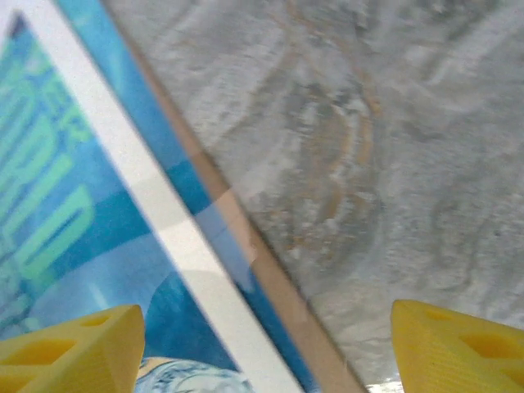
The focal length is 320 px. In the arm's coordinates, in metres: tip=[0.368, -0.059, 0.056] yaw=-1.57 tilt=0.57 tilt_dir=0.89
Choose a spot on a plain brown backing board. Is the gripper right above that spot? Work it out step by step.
Plain brown backing board: at (270, 270)
Spot straight below the gripper: (312, 274)
Gap right in the picture ≈ -0.018 m
Gap up in the picture ≈ -0.001 m
Picture right, in the arm's axes = (cos(yaw), sin(yaw)) = (cos(-1.57), sin(-1.57)) = (0.001, -1.000)
Picture up, in the arm's axes = (-sin(yaw), cos(yaw)) = (1.000, 0.001)
Move = gap right · picture right + gap up · picture up = -0.018 · (0.001, -1.000) + (-0.001) · (1.000, 0.001) = (-0.001, 0.018) m
Goal = tip + move = (0.368, -0.059) + (-0.001, 0.018) = (0.367, -0.041) m
Distance to move = √((-0.001)² + 0.018²) = 0.018 m
Lined up (within 0.02 m)? 0.018 < 0.02, so yes
